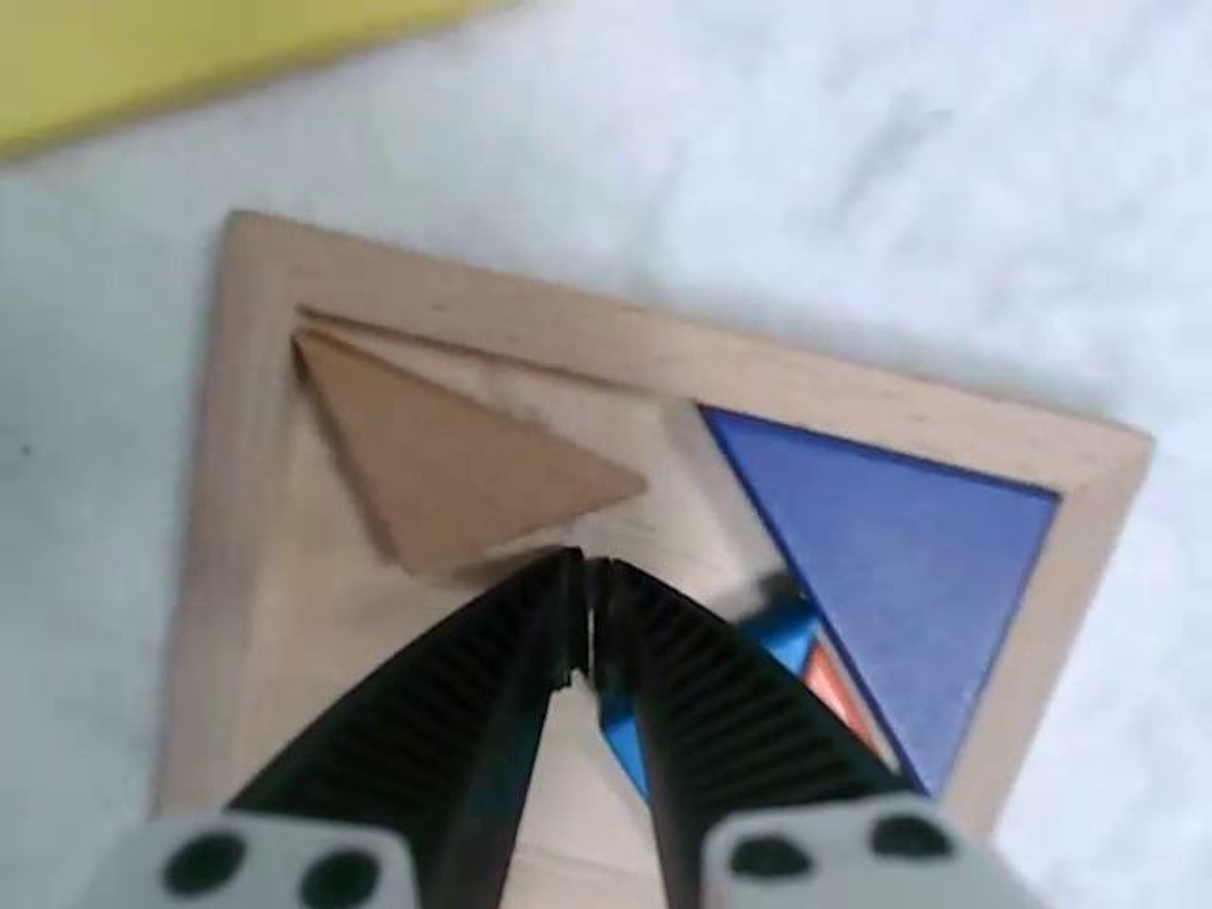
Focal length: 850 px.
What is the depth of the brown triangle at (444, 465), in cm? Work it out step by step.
True size ≈ 2.4 cm
Edges: (400, 565), (475, 397)
Size in the image = √((475 - 400)² + (565 - 397)²) = 184 px
Distance from the camera = focal length · true size / size in the image = 850 · 2.4 / 184 = 11.1 cm
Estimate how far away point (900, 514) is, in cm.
11.2
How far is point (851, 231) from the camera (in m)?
0.110
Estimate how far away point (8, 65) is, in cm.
9.7
